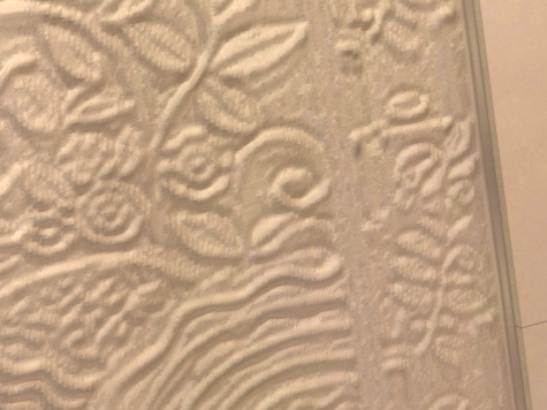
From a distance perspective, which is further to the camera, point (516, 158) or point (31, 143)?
point (516, 158)

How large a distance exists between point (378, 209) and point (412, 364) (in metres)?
0.21

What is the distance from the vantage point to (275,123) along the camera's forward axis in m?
1.26

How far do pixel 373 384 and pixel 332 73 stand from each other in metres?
0.41

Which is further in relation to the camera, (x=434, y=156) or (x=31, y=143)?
(x=434, y=156)

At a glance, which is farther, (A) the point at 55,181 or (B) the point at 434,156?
(B) the point at 434,156

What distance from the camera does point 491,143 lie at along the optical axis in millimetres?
1340

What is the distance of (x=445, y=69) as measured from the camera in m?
1.32

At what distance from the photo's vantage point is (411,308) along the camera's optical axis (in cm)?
134

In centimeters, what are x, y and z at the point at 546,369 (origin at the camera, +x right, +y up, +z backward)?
(37, -22, -138)

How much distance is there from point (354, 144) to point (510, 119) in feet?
0.71

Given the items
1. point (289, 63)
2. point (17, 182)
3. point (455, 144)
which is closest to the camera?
point (17, 182)

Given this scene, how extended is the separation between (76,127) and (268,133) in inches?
9.2

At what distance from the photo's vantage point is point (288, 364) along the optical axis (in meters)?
1.29

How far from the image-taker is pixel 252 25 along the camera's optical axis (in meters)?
1.24

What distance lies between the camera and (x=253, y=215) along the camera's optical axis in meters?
1.26

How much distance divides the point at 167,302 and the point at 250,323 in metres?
0.11

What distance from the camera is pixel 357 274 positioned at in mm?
1309

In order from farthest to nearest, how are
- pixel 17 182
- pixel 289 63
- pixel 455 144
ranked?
pixel 455 144 > pixel 289 63 > pixel 17 182

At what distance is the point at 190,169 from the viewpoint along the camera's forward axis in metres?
1.23

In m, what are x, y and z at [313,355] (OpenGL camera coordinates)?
(0.05, -0.19, -1.30)

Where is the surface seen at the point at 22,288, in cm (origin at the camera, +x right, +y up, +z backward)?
(-29, -10, -117)

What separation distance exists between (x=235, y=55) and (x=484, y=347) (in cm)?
52
